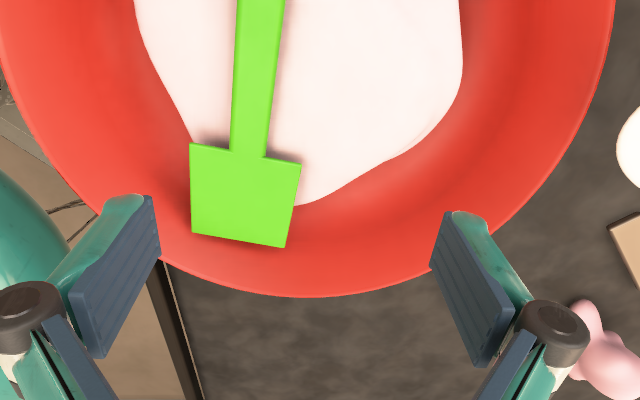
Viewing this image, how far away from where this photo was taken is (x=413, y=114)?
0.223m

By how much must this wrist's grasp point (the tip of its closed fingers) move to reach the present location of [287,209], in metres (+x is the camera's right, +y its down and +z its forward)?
(-0.015, -0.004, 0.123)

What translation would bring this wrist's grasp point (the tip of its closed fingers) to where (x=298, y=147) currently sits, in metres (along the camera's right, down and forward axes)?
(-0.006, -0.042, 0.099)

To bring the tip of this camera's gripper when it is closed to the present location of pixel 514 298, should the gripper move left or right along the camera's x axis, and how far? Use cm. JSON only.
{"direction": "right", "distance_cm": 5.7}

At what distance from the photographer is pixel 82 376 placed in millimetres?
72

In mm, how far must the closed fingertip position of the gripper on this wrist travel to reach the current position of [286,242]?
175

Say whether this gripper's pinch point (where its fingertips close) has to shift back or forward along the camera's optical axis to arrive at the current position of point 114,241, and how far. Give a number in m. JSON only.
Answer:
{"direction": "back", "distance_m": 0.031}

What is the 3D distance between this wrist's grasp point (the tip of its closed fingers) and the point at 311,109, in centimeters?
10.3

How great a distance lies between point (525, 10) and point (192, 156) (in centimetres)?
20.8

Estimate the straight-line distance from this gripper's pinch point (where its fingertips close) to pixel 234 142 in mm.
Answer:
109

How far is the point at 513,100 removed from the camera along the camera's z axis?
24.3 centimetres

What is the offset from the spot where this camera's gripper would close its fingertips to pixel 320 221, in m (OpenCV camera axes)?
(0.007, 0.007, 0.181)

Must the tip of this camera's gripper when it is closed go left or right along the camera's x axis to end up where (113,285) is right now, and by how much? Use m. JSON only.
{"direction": "left", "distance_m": 0.047}

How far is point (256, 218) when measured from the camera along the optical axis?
0.266 metres

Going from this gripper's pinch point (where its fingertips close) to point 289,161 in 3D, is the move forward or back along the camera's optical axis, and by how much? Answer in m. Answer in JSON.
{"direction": "forward", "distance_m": 0.099}

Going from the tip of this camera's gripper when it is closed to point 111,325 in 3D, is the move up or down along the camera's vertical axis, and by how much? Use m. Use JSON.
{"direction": "down", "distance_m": 0.023}

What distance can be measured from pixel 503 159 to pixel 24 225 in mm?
437

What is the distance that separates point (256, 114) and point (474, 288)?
0.148 metres

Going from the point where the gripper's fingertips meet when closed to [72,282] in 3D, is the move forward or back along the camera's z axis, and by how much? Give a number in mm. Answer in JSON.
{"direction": "back", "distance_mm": 42}

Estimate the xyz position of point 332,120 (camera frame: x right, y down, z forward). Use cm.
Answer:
(0.7, -4.5, 22.2)
